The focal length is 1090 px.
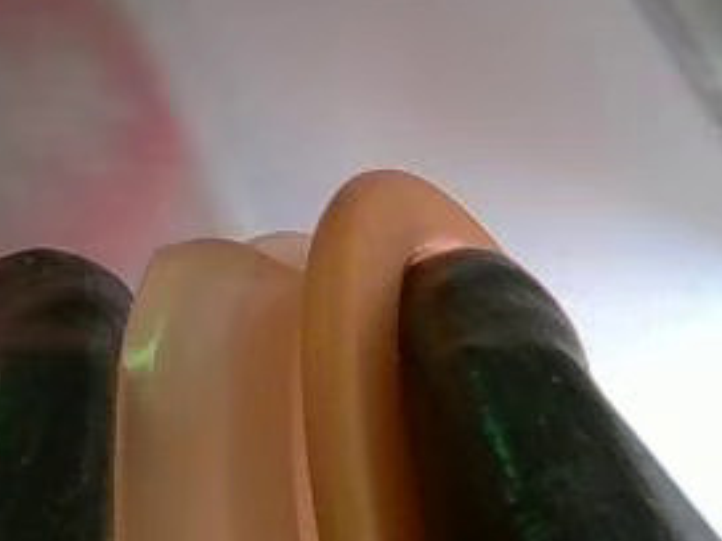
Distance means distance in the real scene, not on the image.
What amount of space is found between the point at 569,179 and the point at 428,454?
1.126ft

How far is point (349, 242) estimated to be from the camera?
0.091m

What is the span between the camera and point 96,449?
0.065 metres

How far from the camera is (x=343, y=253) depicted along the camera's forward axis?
89 mm

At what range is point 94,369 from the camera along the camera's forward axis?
7.1cm

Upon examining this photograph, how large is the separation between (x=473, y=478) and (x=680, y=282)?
34.4 cm

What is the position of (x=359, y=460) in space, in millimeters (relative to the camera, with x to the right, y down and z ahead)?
(0, 12, 72)

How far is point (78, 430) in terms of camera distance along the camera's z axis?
65 millimetres

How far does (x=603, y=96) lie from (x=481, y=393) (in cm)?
34.9

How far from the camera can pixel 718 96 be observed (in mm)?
392

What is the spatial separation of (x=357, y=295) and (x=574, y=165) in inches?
13.06

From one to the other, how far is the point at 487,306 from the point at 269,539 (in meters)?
0.024

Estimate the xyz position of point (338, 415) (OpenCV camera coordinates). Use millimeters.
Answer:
(-2, 10, 75)

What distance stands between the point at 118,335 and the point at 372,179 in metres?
0.032

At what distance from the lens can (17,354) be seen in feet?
0.230

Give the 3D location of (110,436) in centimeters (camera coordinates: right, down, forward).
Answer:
(-1.6, 1.1, 6.9)

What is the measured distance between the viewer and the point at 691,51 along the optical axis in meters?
0.393

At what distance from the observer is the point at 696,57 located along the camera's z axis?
393 millimetres
